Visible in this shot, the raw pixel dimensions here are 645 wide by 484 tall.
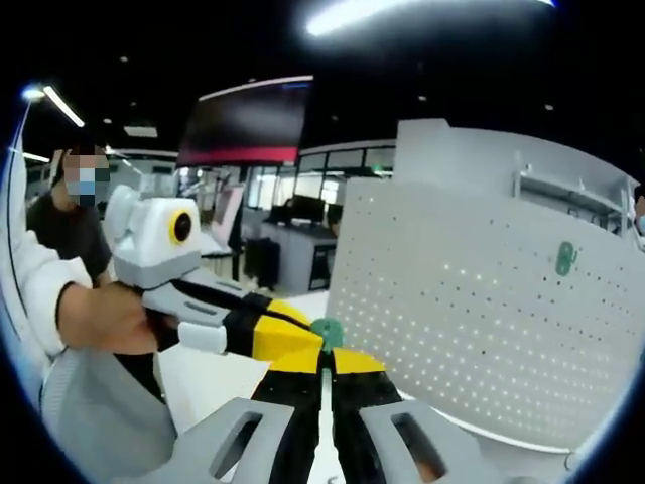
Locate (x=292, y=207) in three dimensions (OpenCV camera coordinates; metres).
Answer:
(-0.448, -0.563, 2.808)

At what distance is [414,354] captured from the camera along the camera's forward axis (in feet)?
0.992

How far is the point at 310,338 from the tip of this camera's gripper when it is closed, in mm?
22

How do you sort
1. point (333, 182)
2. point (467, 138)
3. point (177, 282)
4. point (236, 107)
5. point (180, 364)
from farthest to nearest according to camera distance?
1. point (333, 182)
2. point (467, 138)
3. point (236, 107)
4. point (180, 364)
5. point (177, 282)

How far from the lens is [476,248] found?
0.239 m

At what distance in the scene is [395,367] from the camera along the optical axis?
0.327 metres

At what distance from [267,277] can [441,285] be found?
8.302 feet

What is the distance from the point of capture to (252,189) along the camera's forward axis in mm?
5180

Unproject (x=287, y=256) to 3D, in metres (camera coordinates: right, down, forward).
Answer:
(-0.467, 0.090, 2.573)

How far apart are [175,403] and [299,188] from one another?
523.2 centimetres

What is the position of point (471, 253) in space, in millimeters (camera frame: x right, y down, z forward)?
(199, 6, 245)

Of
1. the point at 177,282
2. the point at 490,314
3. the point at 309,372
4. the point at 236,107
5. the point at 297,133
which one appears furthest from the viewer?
the point at 236,107

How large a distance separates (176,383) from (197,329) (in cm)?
27.9

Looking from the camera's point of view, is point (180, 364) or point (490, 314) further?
point (180, 364)

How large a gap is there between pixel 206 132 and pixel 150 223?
81.2 centimetres

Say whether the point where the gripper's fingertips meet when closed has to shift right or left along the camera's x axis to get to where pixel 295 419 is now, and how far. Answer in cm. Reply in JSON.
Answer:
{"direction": "left", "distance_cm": 2.1}

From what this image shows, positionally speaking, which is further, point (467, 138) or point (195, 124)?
point (467, 138)

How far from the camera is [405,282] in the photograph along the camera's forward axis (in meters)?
0.320

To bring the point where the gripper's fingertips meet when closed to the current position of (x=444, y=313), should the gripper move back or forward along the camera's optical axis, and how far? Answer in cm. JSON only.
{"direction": "forward", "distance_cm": 14.4}

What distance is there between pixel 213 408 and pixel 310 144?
497.6 cm

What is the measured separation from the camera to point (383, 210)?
34.6 cm

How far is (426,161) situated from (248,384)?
9.771 ft

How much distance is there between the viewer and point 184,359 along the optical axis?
0.303 m

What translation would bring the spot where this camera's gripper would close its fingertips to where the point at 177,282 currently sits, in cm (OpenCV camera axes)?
(-12.8, -2.9, 1.0)

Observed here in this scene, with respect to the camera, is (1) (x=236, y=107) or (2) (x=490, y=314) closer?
(2) (x=490, y=314)

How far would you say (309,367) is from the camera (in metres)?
0.083

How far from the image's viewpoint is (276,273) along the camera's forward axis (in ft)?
8.847
